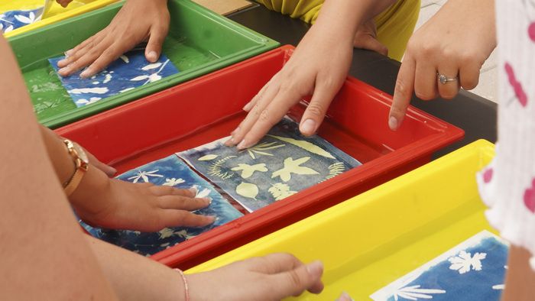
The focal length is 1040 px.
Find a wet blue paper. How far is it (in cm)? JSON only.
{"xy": [269, 166], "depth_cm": 108.4}
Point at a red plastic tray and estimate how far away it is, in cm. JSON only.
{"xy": [225, 113], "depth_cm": 118.4}
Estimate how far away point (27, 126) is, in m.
0.593
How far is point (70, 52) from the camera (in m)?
1.333
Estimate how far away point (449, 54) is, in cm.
99.6
